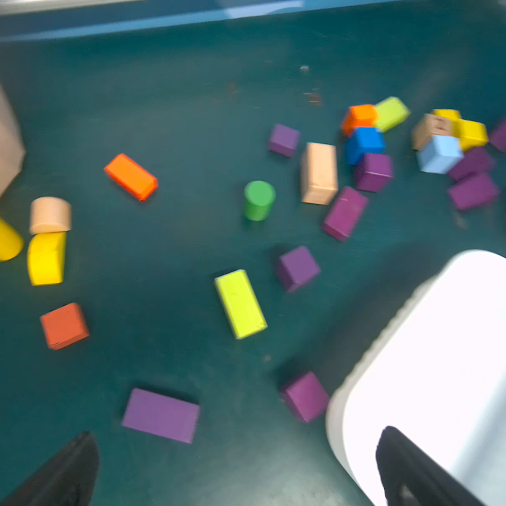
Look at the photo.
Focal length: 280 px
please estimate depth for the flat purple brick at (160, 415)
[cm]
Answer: roughly 24.2 centimeters
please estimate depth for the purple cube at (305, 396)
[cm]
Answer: roughly 24.5 centimeters
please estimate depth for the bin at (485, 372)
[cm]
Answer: roughly 29.9 centimeters
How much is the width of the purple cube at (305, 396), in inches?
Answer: roughly 1.3 inches
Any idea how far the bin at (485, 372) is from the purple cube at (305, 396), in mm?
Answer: roughly 211 millimeters
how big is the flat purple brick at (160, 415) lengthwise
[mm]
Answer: roughly 61 millimeters
